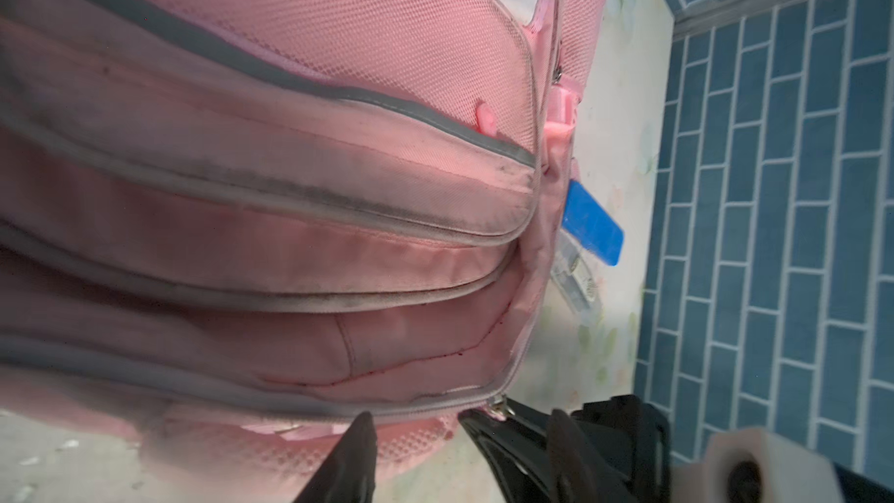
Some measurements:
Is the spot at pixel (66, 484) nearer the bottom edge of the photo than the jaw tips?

Yes

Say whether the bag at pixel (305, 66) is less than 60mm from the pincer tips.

No

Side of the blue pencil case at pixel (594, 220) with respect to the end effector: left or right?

right

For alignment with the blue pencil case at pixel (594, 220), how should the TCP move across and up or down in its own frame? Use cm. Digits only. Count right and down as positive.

17.1, 7.8

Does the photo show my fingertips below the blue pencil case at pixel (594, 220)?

Yes

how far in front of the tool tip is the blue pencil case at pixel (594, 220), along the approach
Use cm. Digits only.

30.5

